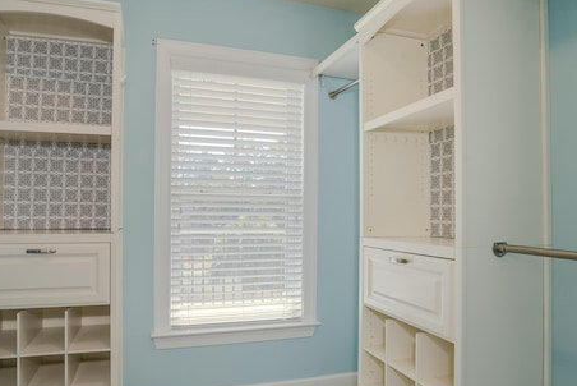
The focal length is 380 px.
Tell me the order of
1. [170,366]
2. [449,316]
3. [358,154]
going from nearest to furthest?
[449,316]
[170,366]
[358,154]

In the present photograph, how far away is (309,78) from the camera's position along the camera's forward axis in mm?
2613

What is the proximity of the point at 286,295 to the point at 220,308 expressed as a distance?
451mm

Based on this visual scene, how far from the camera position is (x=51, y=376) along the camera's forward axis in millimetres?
1781

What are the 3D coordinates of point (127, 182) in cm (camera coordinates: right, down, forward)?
(-95, -6, 216)

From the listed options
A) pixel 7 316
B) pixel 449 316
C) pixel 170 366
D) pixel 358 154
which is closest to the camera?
pixel 449 316

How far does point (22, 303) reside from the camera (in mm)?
1574

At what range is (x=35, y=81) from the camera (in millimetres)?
1987

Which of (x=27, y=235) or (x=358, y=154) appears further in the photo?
(x=358, y=154)

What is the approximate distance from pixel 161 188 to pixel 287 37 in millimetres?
1300

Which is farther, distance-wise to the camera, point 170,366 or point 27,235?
point 170,366

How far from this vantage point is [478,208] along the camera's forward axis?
4.78 feet

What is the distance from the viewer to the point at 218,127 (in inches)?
93.3

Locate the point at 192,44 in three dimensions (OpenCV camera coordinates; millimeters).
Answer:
(-594, -905, 2310)

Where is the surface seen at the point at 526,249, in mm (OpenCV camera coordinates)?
(795, 193, 1372)

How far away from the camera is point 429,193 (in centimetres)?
211

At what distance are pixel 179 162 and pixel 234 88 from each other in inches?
23.2

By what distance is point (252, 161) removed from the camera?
2.44 metres

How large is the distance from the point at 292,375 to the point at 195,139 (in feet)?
5.42

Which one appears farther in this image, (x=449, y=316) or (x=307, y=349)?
(x=307, y=349)

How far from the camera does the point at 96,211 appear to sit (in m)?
2.07

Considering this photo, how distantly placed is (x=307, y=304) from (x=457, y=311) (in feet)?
4.23

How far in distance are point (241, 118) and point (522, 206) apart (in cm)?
157
